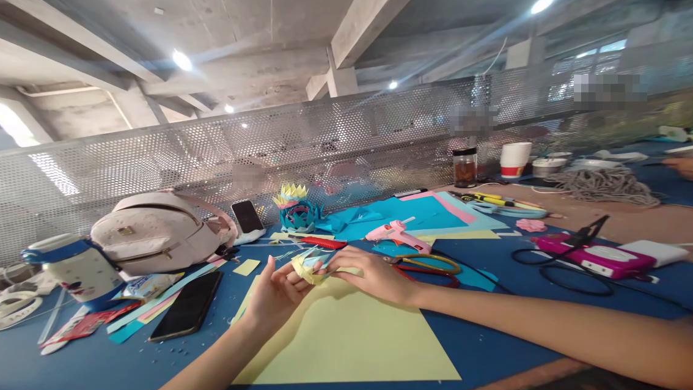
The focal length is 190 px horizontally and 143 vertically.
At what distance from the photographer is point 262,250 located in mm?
502

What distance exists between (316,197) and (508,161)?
2.519 ft

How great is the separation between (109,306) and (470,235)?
83.8cm

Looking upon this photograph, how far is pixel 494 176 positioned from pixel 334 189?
0.654m

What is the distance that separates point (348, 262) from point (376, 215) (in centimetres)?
34.5

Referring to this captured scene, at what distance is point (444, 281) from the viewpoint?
365 millimetres

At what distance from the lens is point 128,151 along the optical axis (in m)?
1.689

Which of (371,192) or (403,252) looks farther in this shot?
(371,192)

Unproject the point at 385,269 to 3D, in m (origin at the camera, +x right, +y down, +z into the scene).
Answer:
(0.055, 0.146, 0.299)

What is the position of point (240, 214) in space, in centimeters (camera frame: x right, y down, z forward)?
(-126.3, 31.5, 206.9)

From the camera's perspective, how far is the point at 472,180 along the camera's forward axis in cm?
84.2

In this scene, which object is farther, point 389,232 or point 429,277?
point 389,232

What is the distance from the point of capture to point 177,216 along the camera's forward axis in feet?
1.317

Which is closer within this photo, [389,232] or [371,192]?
[389,232]

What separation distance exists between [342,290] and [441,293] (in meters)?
0.160

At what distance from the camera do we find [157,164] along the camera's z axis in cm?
180.2

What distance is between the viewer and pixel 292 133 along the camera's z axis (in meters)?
7.418

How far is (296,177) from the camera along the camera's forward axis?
3.845ft

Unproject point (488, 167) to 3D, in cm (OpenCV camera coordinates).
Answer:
(61.4, -16.3, 99.9)

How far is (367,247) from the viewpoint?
0.486 meters

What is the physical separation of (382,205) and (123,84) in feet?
15.329
